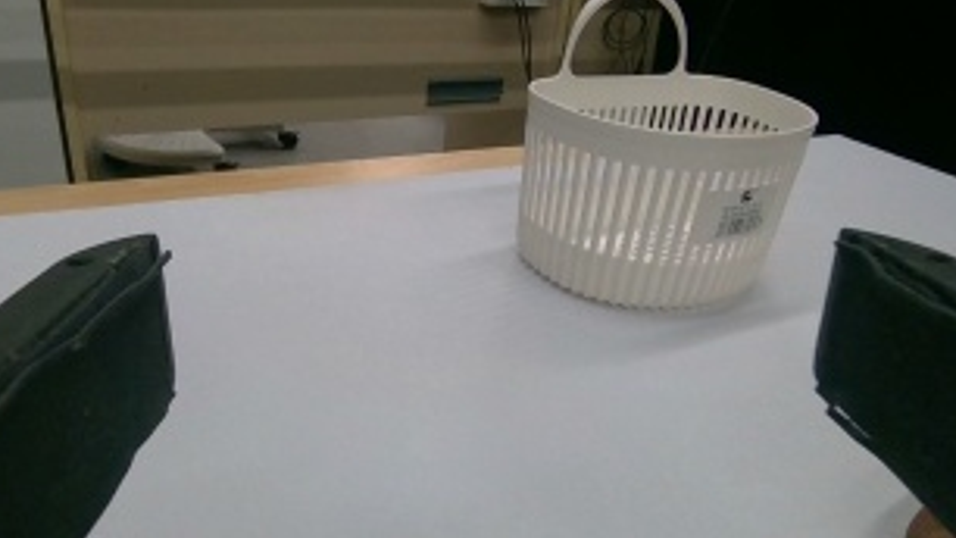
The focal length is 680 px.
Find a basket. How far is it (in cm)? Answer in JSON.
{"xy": [663, 154], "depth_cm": 31.7}
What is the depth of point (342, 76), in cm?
156.6
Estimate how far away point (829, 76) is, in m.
1.190
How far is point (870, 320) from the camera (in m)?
0.081
